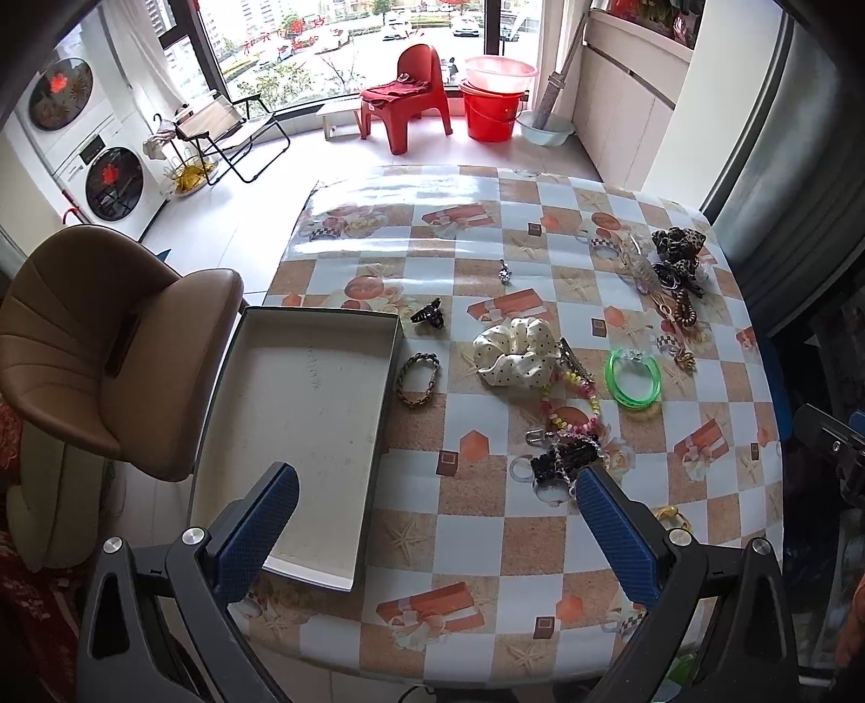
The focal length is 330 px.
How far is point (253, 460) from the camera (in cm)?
33.2
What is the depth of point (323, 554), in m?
0.294
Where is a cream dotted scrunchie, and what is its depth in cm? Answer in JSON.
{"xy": [516, 352], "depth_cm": 35.4}
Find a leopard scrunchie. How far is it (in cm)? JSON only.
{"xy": [678, 243], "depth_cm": 39.0}
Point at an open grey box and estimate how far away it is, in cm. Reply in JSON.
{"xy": [303, 432], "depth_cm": 34.4}
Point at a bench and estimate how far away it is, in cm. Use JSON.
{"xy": [486, 637], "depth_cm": 24.8}
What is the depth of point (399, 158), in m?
1.459
